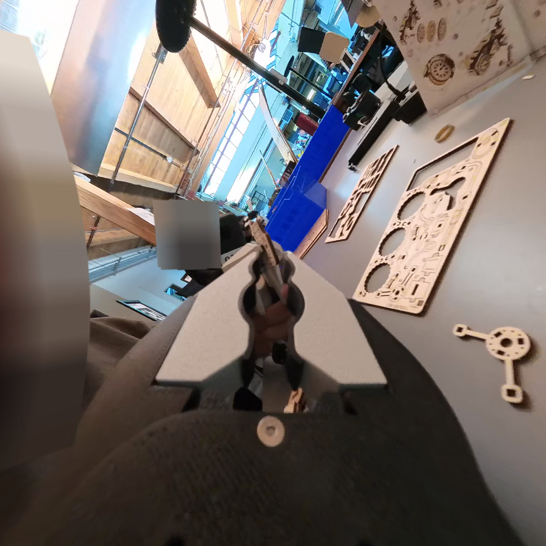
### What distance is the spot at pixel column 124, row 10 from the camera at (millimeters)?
The depth is 1854 millimetres.

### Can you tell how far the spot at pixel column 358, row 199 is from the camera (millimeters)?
The camera is 384 millimetres from the spot at pixel column 358, row 199.

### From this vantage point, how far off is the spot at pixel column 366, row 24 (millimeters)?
I'd say 306 millimetres.

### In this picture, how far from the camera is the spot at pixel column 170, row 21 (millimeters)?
1373 millimetres, roughly.

